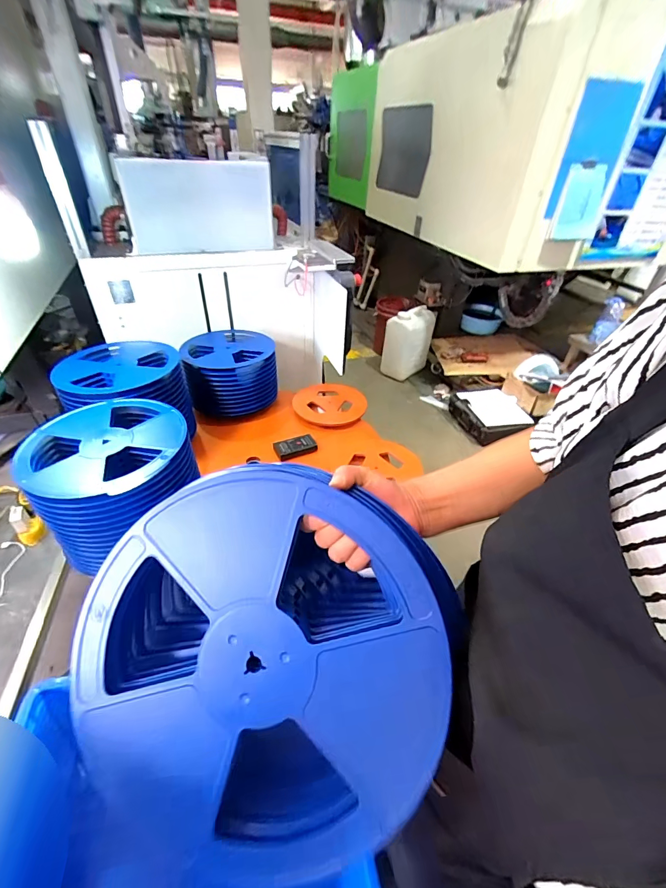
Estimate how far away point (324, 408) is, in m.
1.410
